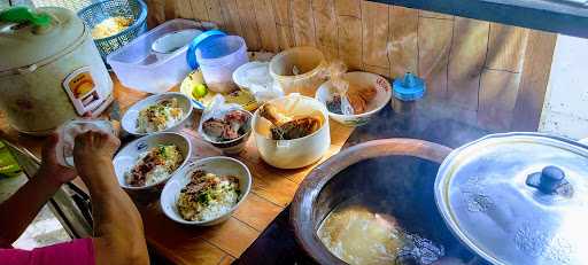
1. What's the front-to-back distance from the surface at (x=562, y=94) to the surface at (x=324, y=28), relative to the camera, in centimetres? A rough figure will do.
24
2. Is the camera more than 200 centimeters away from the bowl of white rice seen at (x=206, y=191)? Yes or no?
no
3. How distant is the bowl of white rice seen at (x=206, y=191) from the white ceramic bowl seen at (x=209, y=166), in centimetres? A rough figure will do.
8
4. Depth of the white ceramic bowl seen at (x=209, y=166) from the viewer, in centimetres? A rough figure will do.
118
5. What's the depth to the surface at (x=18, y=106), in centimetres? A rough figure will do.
129
